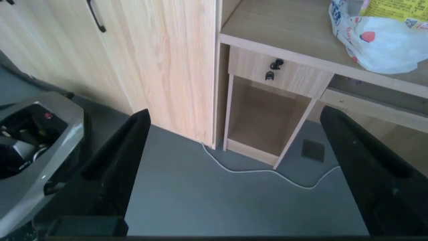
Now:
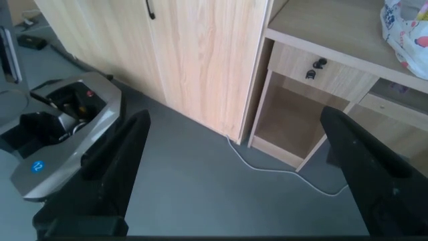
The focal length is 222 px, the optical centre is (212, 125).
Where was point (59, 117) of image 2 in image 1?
[14, 146]
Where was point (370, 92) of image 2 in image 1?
[328, 87]
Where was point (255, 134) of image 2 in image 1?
[229, 137]
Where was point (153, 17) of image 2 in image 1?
[104, 30]
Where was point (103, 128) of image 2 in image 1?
[67, 151]
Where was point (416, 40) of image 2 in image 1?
[361, 35]
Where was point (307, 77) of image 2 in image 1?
[267, 78]
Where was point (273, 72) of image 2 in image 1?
[235, 76]
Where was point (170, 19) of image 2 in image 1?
[122, 31]
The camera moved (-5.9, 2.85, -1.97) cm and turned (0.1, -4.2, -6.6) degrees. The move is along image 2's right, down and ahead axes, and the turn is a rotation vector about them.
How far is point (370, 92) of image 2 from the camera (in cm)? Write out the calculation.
Match in image 1: (328, 87)
Lens distortion: small
Without the rotation = (328, 87) rotated by (-0.1, 4.2, 6.6) degrees = (353, 101)
Shift in x = 353 - 370 = -17 px
Pixels from centre = 353 - 212 = 141 px
Depth = (focal length * move right - pixels from centre * move ahead) / shift = (222 * (-5.9) - 141 * (-1.97)) / (-17) = (-1309.8 - (-277.77)) / (-17) = -1032.03 / (-17) = 60.7 cm
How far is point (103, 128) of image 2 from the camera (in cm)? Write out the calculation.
Match in image 1: (67, 151)
Lens distortion: small
Without the rotation = (67, 151) rotated by (-0.1, 4.2, 6.6) degrees = (87, 135)
Shift in x = 87 - 103 = -16 px
Pixels from centre = 87 - 212 = -125 px
Depth = (focal length * move right - pixels from centre * move ahead) / shift = (222 * (-5.9) - (-125) * (-1.97)) / (-16) = (-1309.8 - 246.25) / (-16) = -1556.05 / (-16) = 97.3 cm
